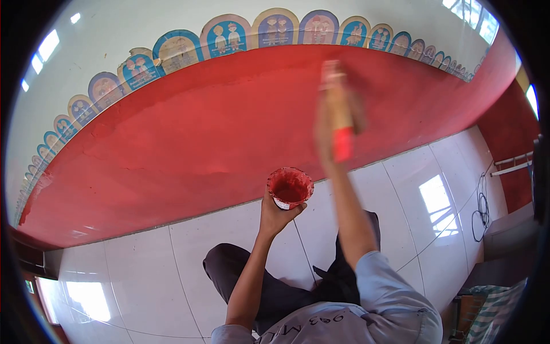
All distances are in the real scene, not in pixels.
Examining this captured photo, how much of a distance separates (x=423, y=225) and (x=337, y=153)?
1039 mm

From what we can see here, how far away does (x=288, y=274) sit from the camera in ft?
2.252

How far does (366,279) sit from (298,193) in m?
0.249

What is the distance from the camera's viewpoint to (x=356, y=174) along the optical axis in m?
0.869

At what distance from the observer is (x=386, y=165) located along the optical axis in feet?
2.913

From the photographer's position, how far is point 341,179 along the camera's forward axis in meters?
0.314

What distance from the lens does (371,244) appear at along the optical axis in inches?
12.23

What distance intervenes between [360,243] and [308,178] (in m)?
0.182

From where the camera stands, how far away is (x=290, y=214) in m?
0.365

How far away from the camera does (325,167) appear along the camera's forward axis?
320 millimetres

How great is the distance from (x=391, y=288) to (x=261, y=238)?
28.0cm

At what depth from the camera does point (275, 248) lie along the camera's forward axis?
28.95 inches

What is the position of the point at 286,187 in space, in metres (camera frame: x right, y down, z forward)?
(0.027, 0.020, 0.420)

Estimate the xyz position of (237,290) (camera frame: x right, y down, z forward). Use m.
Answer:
(-0.088, 0.256, 0.342)

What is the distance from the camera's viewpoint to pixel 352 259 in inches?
13.06

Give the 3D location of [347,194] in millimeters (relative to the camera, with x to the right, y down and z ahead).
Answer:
(136, 29, 313)
